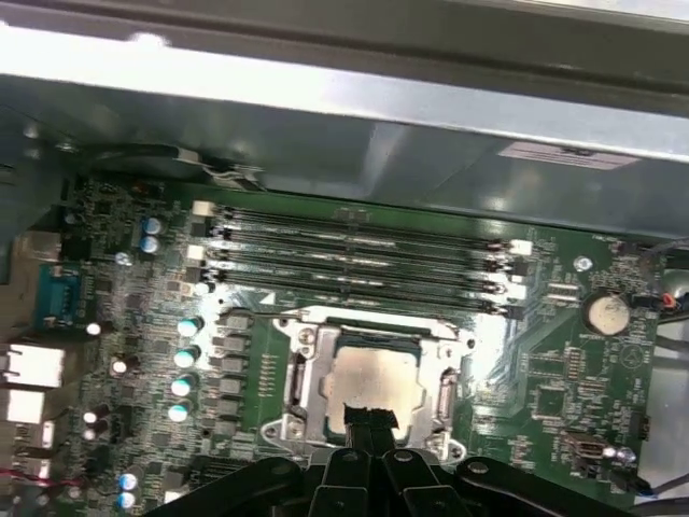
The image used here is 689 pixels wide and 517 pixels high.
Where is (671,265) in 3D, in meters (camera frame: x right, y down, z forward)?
(0.183, 0.000, 0.235)

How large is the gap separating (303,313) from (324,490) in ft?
0.40

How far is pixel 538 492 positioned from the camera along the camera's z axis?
9.9 centimetres

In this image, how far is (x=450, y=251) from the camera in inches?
8.42

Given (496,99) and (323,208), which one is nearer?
(496,99)

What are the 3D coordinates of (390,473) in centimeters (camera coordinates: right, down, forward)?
(1.2, 5.3, 10.8)

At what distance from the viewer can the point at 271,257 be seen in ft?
0.70

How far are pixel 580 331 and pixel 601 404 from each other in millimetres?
40

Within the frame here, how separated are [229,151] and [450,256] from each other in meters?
0.12

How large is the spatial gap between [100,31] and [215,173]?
0.13 metres

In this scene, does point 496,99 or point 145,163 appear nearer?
point 496,99

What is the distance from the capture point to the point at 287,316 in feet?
0.69

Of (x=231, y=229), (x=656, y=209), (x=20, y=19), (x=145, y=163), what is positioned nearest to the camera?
(x=20, y=19)

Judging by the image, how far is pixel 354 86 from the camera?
0.06m

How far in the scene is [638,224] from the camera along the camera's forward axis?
187mm

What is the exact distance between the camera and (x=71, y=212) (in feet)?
0.69

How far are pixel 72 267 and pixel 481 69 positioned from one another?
0.707 ft

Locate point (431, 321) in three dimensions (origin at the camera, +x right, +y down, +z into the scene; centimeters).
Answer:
(4.4, 2.9, 21.5)

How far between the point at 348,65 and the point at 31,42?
47 millimetres

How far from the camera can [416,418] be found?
8.26 inches

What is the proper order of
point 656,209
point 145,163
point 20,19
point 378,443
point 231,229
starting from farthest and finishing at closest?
point 231,229 > point 145,163 > point 656,209 > point 378,443 > point 20,19

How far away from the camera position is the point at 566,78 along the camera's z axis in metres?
0.06

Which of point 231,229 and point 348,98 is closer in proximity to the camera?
point 348,98
